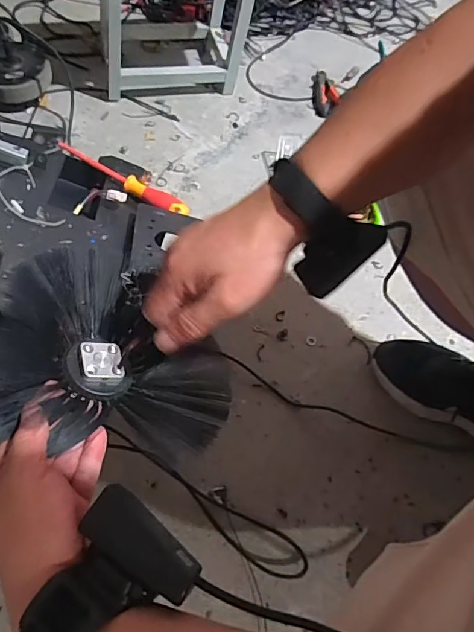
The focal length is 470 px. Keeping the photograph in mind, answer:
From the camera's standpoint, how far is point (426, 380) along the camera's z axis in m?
0.70

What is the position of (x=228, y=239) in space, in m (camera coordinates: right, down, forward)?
(-0.011, -0.056, 0.338)

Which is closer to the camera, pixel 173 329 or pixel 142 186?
pixel 173 329

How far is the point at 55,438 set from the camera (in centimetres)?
33.6

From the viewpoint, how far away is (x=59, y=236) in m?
0.57

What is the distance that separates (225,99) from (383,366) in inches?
26.41

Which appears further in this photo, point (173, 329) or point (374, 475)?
point (374, 475)

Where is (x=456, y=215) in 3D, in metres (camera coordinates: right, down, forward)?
(0.185, -0.091, 0.452)

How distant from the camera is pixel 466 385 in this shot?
66.3 centimetres

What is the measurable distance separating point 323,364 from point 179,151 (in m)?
0.51

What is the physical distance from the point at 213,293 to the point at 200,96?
2.775 ft

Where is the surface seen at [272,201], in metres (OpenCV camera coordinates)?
(0.020, -0.083, 0.344)

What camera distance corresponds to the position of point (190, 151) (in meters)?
0.94

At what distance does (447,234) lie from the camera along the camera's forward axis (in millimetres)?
463

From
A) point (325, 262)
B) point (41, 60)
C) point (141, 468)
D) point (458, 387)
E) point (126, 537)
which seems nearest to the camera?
point (126, 537)

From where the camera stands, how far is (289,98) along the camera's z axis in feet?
3.56

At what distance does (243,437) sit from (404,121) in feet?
1.51

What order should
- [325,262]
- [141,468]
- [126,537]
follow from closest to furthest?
[126,537]
[325,262]
[141,468]

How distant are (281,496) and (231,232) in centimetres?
42.2

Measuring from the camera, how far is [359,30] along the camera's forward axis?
129.1 centimetres

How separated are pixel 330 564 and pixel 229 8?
1222mm

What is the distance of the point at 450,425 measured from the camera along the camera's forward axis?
0.72 m
